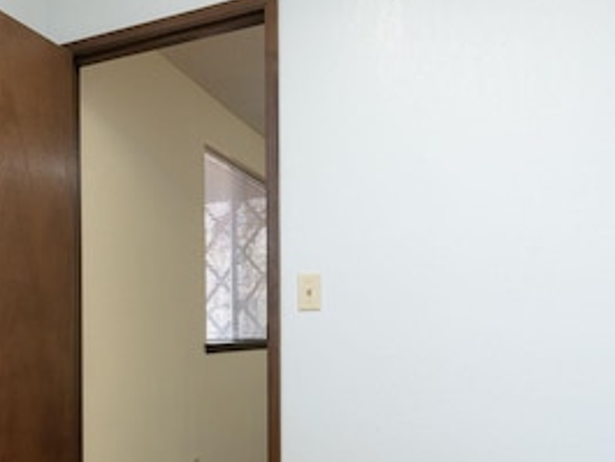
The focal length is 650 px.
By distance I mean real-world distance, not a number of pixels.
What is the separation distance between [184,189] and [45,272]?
1.51m

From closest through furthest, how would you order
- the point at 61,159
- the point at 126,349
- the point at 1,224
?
the point at 1,224 → the point at 61,159 → the point at 126,349

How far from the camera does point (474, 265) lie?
194 centimetres

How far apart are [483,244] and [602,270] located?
0.27 m

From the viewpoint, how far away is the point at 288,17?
7.10 ft

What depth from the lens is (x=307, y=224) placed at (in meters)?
2.06

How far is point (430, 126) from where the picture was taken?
2.02 m

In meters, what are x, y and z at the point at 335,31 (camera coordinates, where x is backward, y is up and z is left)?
(-2.12, 0.57, -0.05)

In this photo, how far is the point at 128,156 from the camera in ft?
9.55

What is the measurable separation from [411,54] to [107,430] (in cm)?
175

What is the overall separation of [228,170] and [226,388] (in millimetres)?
1416

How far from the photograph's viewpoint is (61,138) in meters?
2.23

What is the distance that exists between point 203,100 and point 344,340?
223 centimetres

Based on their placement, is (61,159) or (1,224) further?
(61,159)

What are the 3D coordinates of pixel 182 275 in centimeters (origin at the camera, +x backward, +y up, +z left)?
(-340, -23, 67)

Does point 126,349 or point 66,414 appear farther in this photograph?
point 126,349

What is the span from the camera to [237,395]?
4018mm

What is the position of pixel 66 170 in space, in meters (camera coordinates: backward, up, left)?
(-2.25, 0.22, 0.86)

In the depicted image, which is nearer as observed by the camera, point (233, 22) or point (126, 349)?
point (233, 22)

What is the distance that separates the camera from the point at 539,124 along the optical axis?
6.41 ft

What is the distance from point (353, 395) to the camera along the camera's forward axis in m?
1.96

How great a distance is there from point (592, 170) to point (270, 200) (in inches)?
32.4

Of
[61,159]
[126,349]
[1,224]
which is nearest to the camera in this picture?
[1,224]
